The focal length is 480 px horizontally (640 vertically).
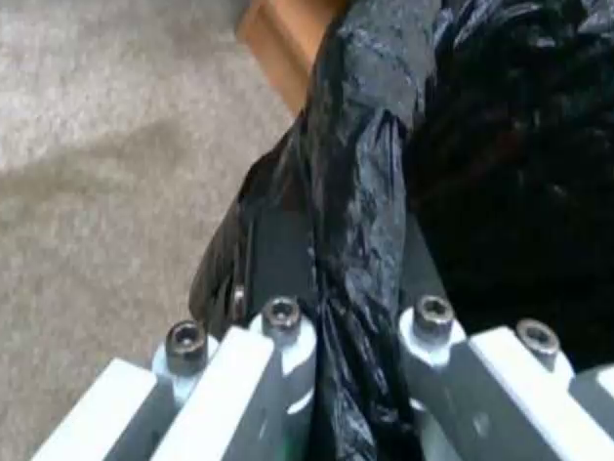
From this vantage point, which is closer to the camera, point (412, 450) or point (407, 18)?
point (412, 450)

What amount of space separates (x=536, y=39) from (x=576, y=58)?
19mm

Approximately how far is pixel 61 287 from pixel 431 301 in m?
0.336

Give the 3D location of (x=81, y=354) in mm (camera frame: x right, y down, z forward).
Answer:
(-166, 68, 347)

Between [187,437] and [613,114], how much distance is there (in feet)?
0.609

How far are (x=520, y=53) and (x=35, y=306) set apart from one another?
13.10 inches

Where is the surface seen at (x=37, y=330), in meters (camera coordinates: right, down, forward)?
(-0.192, 0.054, 0.333)

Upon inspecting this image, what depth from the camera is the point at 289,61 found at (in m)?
0.660

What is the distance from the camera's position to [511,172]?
0.658ft

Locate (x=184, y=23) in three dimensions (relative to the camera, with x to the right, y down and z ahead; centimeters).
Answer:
(-16.0, -20.2, 61.1)

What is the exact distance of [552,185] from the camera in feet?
0.660

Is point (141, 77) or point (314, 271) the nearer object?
point (314, 271)

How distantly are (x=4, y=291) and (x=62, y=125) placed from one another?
0.141 m

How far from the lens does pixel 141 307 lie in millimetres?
395

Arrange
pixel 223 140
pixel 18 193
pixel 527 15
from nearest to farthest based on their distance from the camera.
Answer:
1. pixel 527 15
2. pixel 18 193
3. pixel 223 140

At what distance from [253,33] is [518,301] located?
53.9 cm

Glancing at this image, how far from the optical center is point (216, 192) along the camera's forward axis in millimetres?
512

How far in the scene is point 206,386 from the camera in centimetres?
7.9

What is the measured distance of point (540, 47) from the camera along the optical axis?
6.74 inches

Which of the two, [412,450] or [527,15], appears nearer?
[412,450]

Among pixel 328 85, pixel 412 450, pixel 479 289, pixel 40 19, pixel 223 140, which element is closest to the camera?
pixel 412 450

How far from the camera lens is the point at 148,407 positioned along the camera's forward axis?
8.1 cm

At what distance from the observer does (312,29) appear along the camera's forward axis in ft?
2.259
